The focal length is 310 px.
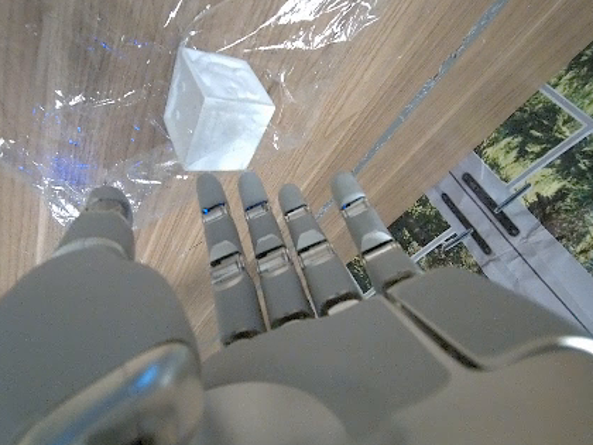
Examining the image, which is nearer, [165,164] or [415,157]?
[165,164]

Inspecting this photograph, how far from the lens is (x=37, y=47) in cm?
16.0

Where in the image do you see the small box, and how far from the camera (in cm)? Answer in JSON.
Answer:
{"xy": [220, 108], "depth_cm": 19.4}

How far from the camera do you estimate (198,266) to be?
42.7 cm

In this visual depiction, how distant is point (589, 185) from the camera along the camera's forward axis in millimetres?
506

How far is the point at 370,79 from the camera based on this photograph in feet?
1.078

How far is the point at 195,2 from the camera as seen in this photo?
191 mm

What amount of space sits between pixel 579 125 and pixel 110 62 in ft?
1.988

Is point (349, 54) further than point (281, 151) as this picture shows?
No

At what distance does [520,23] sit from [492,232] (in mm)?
296

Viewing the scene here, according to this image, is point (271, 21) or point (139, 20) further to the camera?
point (271, 21)

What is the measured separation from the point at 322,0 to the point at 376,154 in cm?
23.2

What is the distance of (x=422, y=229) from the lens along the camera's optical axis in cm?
65.7

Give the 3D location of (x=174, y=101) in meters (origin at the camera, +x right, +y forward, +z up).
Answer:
(-0.087, 0.217, 0.079)

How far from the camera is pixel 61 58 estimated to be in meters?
0.170

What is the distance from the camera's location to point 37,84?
17.1 cm

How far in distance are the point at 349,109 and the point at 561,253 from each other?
0.400 m

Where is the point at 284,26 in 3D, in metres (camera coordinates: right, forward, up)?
(-0.011, 0.235, 0.129)
